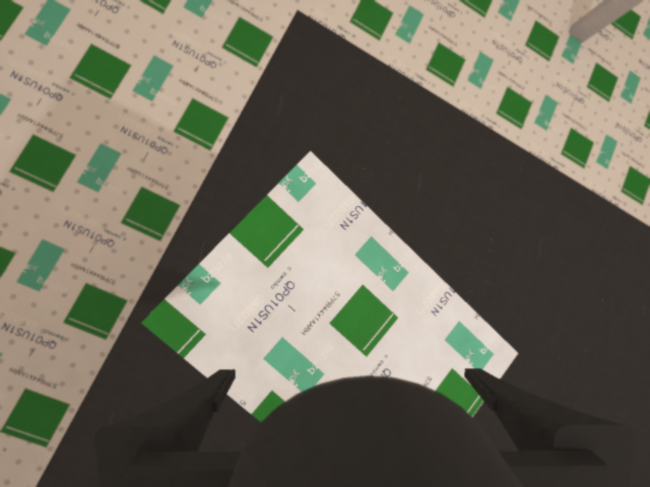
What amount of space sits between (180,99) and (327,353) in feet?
3.406

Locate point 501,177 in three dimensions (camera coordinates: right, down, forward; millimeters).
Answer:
(188, -71, 316)

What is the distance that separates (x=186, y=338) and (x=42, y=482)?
0.147 m

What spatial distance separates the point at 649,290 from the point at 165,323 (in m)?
0.522

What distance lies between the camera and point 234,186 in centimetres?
26.6

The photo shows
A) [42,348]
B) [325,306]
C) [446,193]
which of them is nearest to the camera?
[325,306]

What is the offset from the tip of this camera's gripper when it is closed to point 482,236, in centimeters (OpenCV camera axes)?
(15.3, -6.6, 17.3)

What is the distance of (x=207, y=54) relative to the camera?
1009 mm

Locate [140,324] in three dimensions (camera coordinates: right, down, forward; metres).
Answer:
(-0.154, 0.067, 0.247)

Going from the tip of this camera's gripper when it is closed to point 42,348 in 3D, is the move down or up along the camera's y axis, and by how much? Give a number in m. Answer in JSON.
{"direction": "down", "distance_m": 0.254}

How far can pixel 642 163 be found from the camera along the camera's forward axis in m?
1.328

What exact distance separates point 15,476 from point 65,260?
63.3 centimetres

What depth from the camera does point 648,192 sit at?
132.7cm

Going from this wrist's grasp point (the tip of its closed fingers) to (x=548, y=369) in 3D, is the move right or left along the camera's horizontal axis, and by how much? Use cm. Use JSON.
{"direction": "right", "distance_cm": 22.7}

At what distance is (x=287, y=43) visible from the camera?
0.922 ft

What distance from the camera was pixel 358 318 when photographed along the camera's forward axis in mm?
281

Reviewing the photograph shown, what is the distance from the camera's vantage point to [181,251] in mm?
255

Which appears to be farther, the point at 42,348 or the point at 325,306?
the point at 42,348

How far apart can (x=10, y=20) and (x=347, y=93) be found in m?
1.281

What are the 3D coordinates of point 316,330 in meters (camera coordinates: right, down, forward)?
(-0.008, 0.080, 0.273)

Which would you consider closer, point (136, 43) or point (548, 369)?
point (548, 369)

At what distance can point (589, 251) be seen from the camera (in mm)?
332

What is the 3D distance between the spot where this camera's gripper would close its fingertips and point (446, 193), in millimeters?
230

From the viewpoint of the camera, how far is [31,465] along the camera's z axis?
2.837ft

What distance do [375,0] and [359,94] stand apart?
1.157 m

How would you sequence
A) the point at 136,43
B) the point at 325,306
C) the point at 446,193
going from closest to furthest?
the point at 325,306 → the point at 446,193 → the point at 136,43
